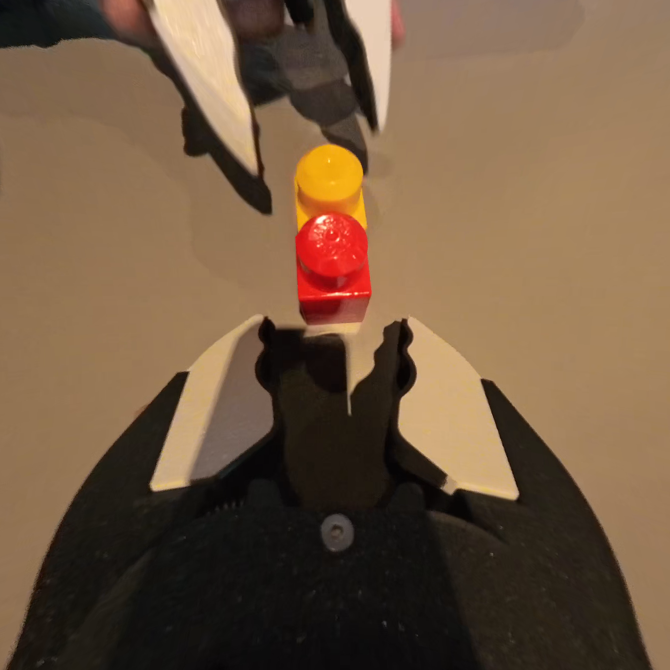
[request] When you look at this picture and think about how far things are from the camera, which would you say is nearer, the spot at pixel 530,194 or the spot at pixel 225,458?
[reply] The spot at pixel 225,458
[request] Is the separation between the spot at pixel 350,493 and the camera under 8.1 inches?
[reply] Yes
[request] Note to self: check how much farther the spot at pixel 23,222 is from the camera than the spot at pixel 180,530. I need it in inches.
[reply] Approx. 4.5 inches
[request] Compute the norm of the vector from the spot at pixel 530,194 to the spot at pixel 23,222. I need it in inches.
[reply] Approx. 12.2 inches
